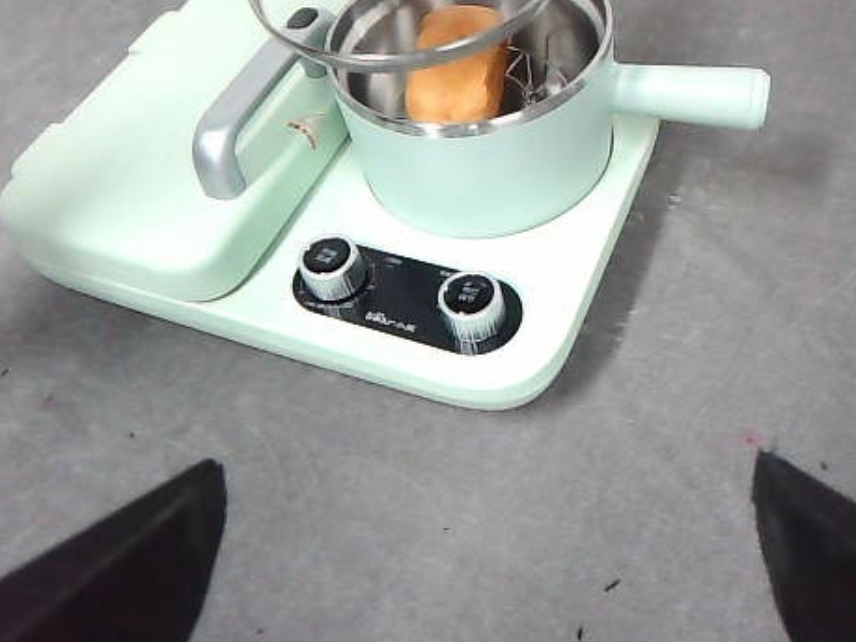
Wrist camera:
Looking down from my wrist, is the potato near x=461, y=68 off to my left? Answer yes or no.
Yes
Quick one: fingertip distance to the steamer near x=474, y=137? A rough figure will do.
Around 309 mm, I'd say.
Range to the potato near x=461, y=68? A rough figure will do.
That's 445 mm.
